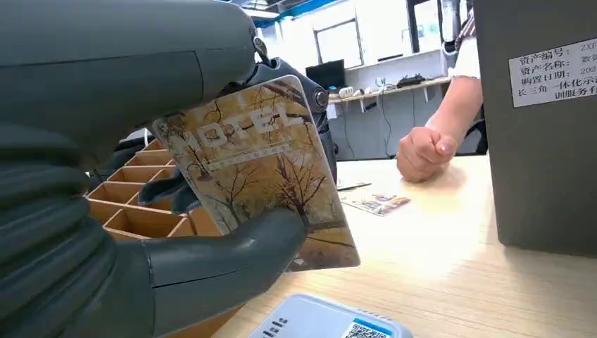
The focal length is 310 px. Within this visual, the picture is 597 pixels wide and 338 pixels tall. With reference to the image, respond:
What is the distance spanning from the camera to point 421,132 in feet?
1.57

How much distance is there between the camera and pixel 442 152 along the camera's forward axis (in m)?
0.46

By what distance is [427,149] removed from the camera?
46.2 cm

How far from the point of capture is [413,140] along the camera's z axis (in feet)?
1.57

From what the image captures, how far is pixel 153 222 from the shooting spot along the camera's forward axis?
270mm

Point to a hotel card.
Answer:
[264,177]

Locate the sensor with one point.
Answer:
(327, 320)

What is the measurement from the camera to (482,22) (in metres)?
0.21
